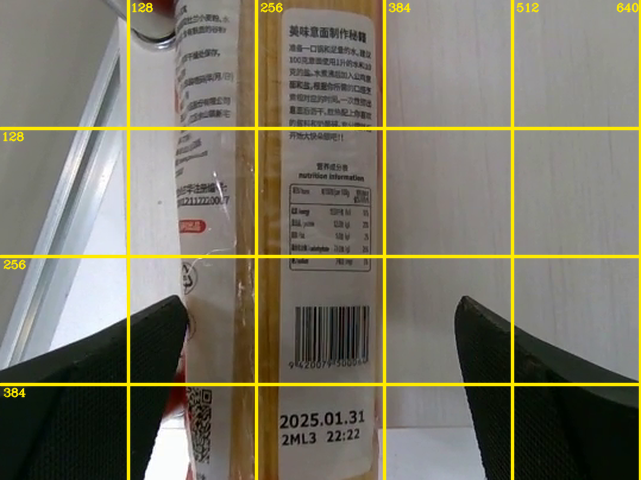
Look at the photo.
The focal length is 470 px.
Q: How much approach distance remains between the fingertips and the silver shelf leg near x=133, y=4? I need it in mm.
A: 101 millimeters.
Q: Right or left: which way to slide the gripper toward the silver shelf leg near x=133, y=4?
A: Left.
